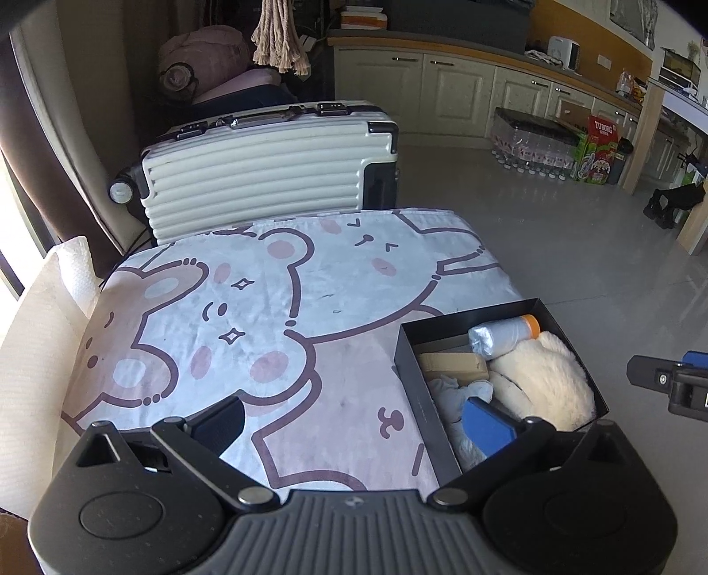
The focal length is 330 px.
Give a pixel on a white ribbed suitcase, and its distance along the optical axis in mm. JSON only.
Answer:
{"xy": [265, 168], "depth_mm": 508}

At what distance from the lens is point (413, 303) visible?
1.510 feet

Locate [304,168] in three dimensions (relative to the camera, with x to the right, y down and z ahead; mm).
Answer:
(-85, -271, 526)

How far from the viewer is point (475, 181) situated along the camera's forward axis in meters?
1.128

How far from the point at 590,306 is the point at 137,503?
94.6 cm

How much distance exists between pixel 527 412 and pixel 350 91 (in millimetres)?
1310

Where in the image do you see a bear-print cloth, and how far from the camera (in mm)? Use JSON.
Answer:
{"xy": [248, 309], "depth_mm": 453}

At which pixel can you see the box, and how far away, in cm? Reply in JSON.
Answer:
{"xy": [465, 316], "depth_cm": 36.7}

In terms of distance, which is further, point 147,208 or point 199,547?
point 147,208

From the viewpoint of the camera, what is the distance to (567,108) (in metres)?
1.174

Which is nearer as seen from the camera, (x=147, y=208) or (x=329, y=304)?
(x=329, y=304)

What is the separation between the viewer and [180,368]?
15.32 inches

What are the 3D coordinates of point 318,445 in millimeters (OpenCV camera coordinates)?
(-36, 128, 331)

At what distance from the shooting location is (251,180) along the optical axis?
51.9 centimetres

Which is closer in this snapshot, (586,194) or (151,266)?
(151,266)

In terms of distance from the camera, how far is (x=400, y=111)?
1187mm

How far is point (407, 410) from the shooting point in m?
0.356

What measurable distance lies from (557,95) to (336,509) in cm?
190.0

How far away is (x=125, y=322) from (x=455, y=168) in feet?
4.115

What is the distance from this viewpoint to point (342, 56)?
38.07 inches

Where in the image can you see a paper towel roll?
(40, 335)
